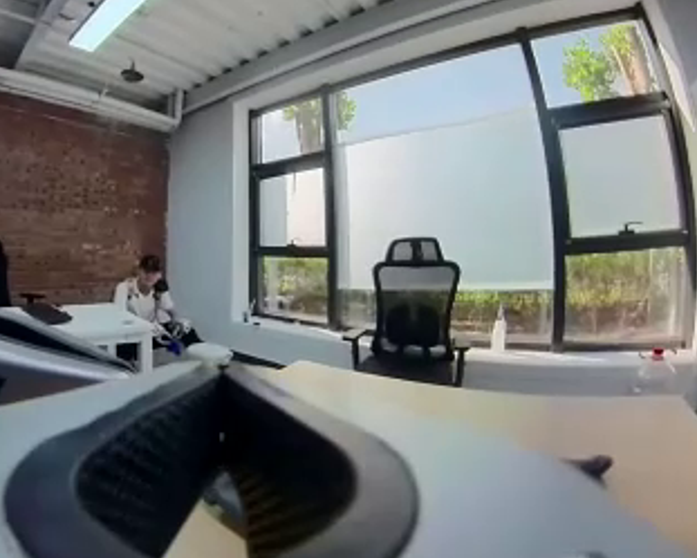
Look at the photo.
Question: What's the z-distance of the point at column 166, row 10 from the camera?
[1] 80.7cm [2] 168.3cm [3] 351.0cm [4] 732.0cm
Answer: [2]

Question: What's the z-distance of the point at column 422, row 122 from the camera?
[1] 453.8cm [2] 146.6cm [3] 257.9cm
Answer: [3]

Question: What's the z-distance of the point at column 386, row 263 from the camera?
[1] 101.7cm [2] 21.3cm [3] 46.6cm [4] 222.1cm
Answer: [4]

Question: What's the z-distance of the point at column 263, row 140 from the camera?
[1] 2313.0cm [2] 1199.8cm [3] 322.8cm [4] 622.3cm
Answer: [3]

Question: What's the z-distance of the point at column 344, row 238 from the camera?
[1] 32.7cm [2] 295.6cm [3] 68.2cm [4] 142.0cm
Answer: [2]

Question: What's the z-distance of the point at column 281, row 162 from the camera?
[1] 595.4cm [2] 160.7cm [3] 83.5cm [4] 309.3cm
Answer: [4]

